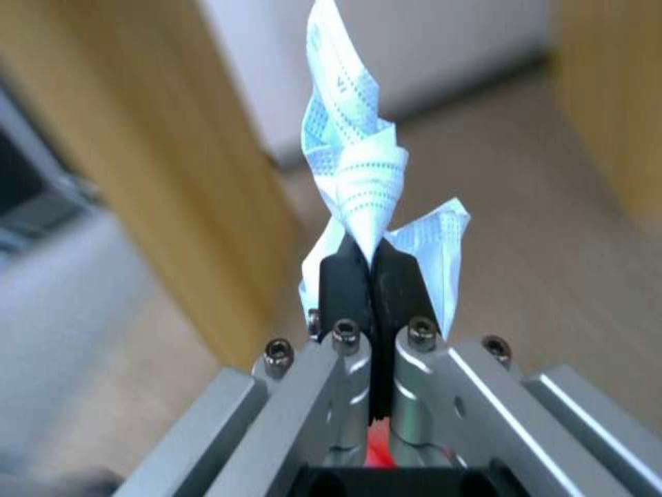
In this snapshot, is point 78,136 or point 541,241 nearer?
point 78,136

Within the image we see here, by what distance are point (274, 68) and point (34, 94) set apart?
0.628 metres

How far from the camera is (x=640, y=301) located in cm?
43.6

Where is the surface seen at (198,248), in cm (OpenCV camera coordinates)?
(-22.5, 0.0, 55.9)

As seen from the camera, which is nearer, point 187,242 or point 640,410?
point 640,410

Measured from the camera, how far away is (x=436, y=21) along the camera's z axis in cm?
76.3

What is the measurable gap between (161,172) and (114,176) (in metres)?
0.074

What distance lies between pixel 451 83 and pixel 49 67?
0.770m

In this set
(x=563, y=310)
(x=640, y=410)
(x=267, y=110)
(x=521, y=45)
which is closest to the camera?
(x=640, y=410)

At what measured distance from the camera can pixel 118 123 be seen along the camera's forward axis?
1.482 feet

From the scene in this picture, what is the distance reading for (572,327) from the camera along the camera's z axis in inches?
17.76

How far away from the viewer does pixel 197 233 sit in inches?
22.03

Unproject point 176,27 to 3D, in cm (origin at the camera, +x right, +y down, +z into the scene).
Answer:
(-26.9, -28.4, 57.1)

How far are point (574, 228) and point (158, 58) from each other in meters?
0.702

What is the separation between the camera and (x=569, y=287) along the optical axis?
489 mm

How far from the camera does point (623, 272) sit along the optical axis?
1.536 feet

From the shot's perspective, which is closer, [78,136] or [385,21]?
[78,136]

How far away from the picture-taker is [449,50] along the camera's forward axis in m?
0.784

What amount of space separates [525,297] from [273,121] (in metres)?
0.756

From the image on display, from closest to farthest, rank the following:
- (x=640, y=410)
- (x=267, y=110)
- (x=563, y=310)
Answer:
1. (x=640, y=410)
2. (x=563, y=310)
3. (x=267, y=110)

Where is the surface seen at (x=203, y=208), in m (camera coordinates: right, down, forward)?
(-0.223, -0.051, 0.579)

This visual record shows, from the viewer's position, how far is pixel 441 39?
778 mm

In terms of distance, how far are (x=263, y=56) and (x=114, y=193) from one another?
59.1 cm
